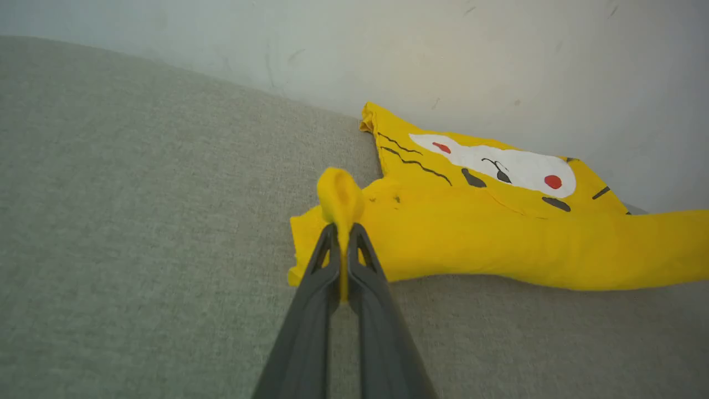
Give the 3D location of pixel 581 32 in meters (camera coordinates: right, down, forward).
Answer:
(0.312, -0.247, 0.351)

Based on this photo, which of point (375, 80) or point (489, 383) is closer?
point (489, 383)

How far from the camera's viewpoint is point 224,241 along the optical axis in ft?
0.530

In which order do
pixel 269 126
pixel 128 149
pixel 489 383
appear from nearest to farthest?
pixel 489 383 → pixel 128 149 → pixel 269 126

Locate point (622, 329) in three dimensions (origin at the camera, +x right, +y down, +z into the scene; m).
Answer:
(0.243, 0.106, 0.232)

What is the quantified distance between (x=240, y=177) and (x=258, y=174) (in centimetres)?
1.3

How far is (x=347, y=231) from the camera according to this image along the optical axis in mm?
97

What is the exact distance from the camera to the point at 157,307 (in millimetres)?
129

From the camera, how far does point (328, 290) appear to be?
0.074m

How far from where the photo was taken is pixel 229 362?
0.125 m

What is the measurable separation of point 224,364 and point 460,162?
0.978 feet

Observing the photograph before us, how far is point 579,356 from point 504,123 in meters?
0.386

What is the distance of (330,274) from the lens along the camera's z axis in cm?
7.8

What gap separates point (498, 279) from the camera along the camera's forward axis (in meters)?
0.217

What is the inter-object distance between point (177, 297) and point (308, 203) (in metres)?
0.100

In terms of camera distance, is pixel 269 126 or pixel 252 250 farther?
pixel 269 126

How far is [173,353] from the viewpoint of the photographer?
120 mm

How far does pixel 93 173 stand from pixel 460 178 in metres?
0.302

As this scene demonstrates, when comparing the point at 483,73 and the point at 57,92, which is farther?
the point at 483,73

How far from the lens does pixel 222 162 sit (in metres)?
0.202

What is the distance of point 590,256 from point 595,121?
0.399 meters

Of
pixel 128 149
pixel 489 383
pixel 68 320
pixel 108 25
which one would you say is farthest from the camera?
pixel 108 25

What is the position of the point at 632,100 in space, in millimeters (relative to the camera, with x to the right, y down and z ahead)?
(461, -186, 423)
